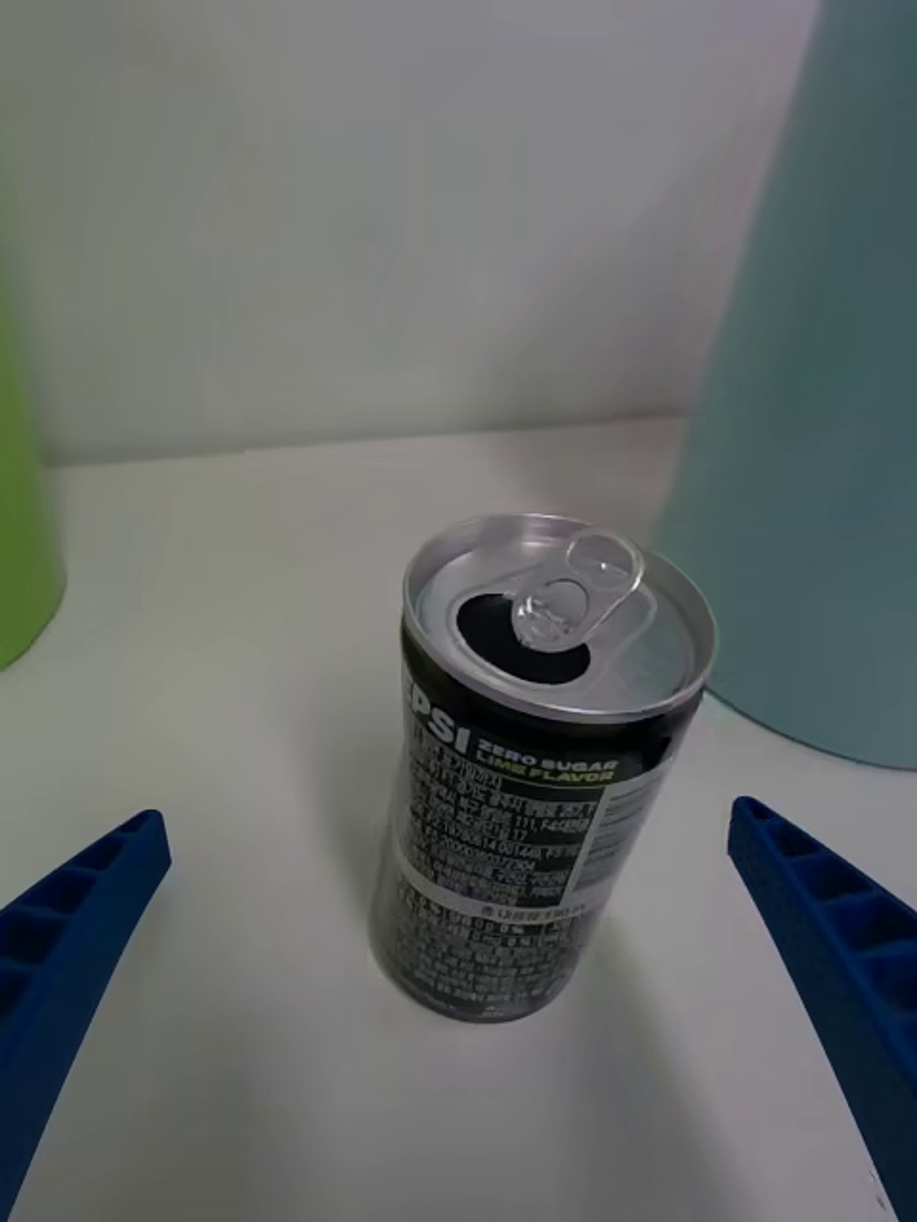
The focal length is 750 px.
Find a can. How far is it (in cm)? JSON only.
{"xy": [545, 764], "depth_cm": 11.1}
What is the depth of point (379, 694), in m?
0.248
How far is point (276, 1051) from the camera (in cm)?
15.9
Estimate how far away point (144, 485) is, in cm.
32.9
